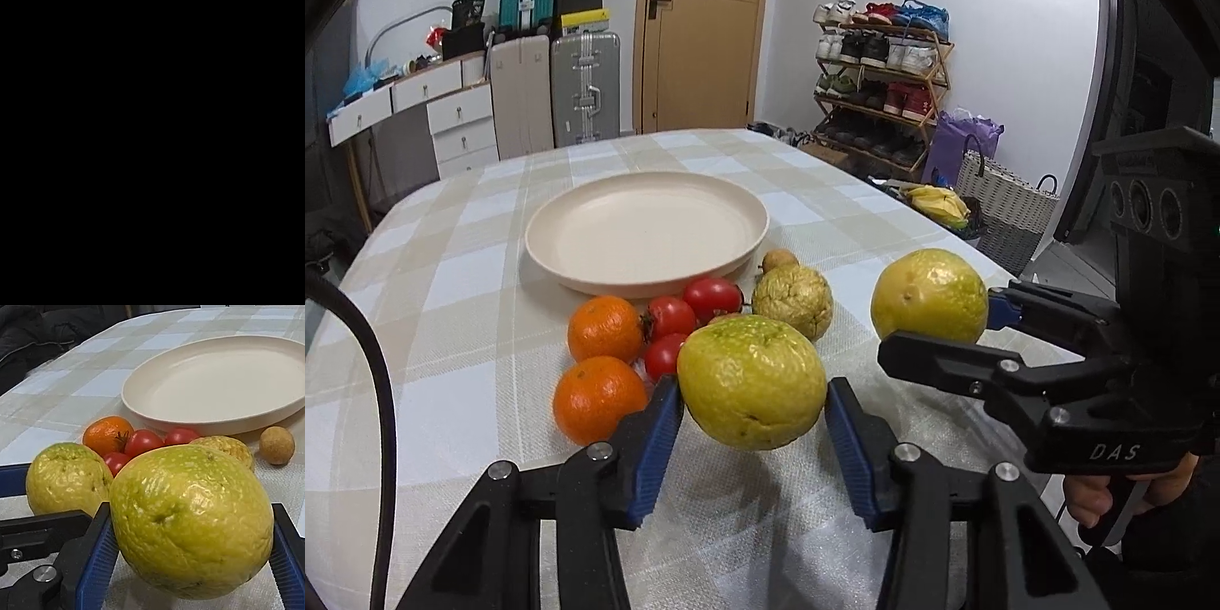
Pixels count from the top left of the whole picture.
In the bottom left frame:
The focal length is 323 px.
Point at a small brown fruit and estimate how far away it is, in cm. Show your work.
Location: (276, 444)
Edge pixels: (276, 426), (276, 466)
Apparent size = 466 - 426 = 40 px
Actual size: about 2.8 cm
Distance = focal length * actual size / apparent size = 323 * 2.8 / 40 = 22.6 cm
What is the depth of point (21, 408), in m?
0.417
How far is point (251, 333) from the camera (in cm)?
49.3
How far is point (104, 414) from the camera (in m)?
0.354
